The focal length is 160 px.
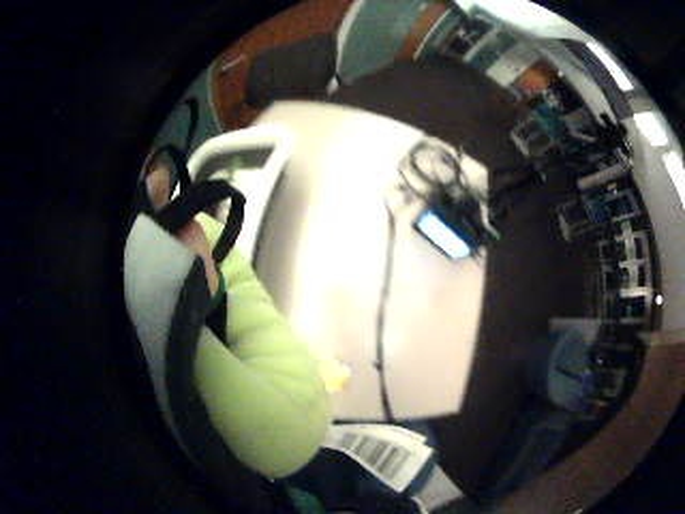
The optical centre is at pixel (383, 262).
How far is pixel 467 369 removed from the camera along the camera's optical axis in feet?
1.139

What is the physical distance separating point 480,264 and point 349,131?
0.504 meters

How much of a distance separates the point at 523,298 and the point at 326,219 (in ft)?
1.473

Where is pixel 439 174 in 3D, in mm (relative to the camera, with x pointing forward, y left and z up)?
(375, -148, 230)

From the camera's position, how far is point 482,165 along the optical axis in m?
0.434

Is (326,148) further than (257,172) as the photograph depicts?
Yes

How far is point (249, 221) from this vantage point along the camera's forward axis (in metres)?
0.188

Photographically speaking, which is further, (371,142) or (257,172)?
(371,142)

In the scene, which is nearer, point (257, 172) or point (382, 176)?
point (257, 172)

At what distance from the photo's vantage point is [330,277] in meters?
0.298

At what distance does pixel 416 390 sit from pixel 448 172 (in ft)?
1.822

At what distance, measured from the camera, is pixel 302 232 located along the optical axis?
0.291m

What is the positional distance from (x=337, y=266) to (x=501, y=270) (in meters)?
0.380

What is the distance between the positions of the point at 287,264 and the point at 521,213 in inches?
20.98

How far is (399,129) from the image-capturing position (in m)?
0.397

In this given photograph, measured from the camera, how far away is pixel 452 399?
0.323 m

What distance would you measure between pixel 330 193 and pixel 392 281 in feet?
0.742

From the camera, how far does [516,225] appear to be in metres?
0.315

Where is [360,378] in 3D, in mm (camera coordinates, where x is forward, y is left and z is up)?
(282, 45, -234)

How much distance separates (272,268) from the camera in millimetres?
266

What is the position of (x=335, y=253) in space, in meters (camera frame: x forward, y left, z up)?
(0.305, 0.093, 0.017)
